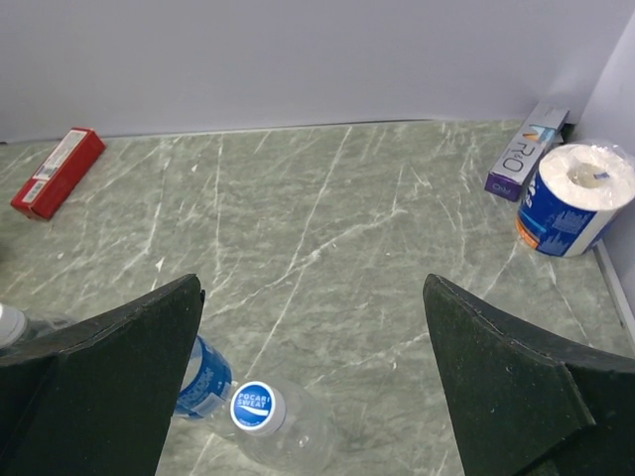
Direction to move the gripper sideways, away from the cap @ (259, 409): right.
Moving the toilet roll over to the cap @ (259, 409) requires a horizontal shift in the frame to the left.
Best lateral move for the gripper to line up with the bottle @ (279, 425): left.
